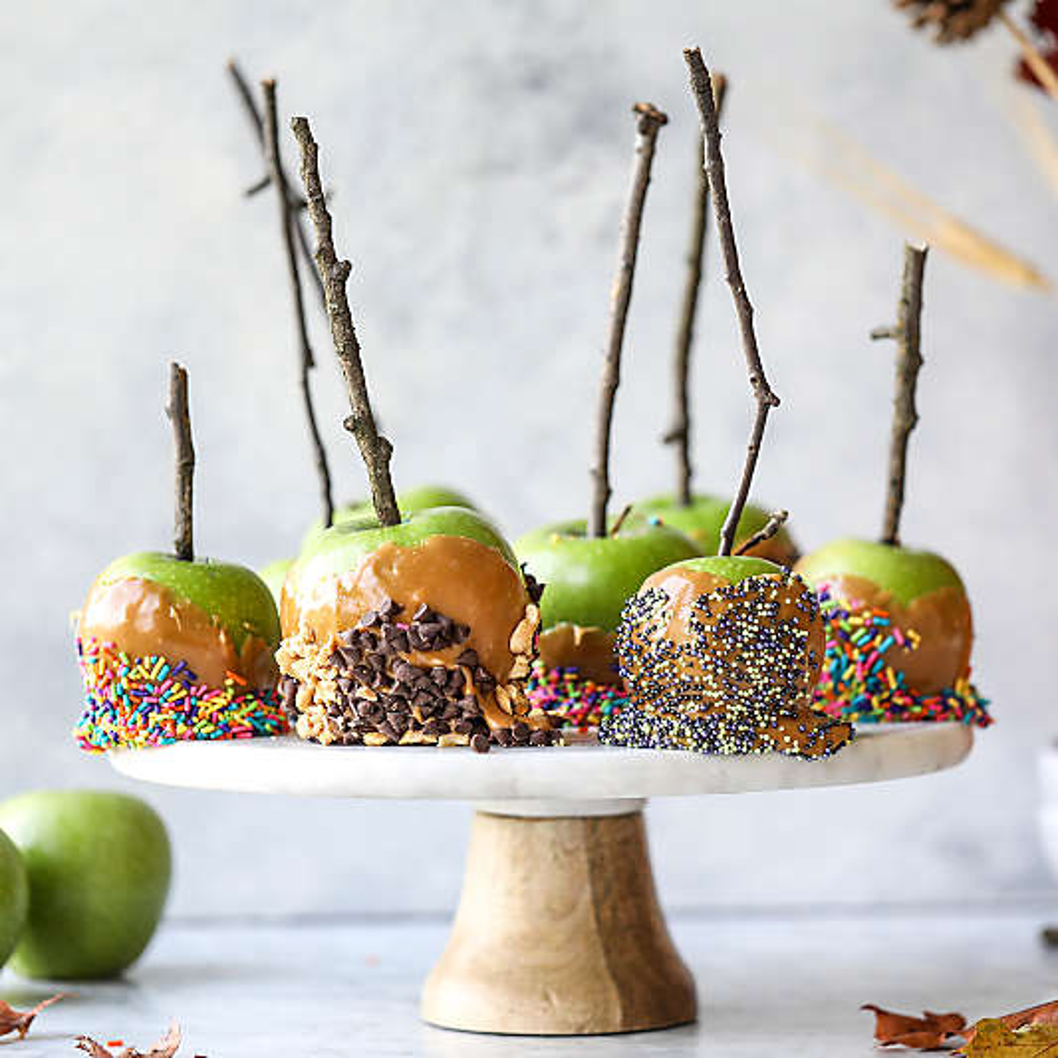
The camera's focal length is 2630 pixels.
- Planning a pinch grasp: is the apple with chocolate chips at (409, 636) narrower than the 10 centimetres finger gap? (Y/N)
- Y
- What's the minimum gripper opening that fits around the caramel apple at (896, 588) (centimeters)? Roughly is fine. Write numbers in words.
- six centimetres
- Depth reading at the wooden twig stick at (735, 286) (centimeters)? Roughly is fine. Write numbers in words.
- eighty-six centimetres
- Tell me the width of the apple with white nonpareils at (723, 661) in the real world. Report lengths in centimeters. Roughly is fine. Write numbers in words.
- eight centimetres
